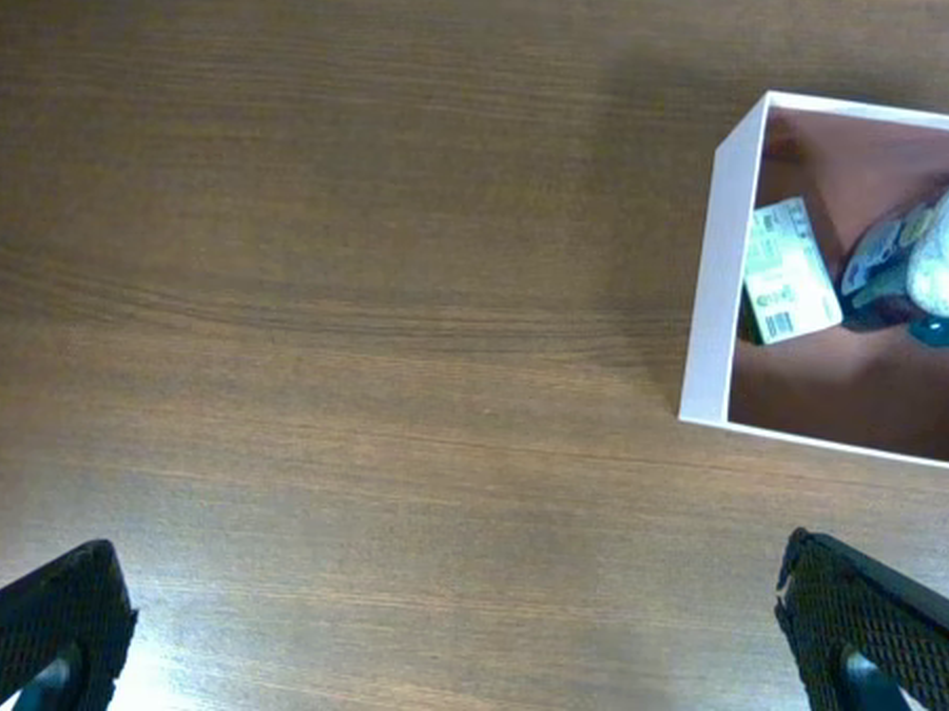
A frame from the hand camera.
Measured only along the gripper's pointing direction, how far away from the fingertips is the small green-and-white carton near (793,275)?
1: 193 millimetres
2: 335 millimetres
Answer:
2
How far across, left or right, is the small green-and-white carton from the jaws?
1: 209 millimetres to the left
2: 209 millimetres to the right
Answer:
2
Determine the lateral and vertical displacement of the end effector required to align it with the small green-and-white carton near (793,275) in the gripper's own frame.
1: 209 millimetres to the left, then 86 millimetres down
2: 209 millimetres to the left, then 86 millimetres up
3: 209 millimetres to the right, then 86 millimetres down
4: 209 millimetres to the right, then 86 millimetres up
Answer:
3
